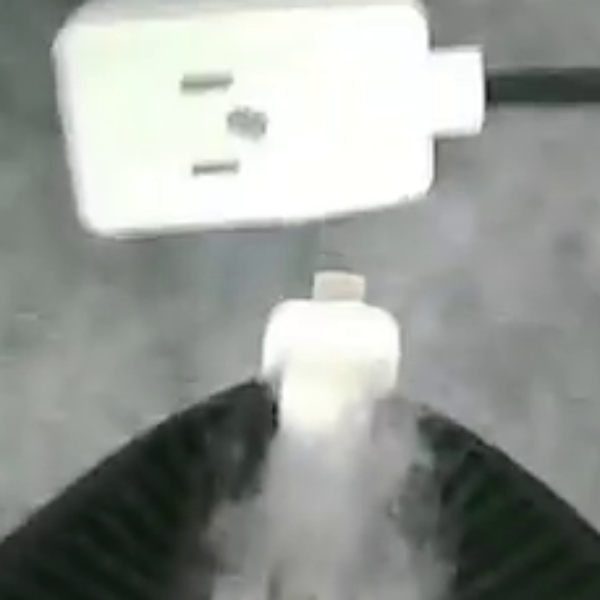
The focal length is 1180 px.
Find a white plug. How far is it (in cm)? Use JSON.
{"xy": [289, 100], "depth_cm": 15.5}
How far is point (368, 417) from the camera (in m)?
0.12
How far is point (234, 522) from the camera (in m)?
0.11
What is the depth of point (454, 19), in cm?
16.9
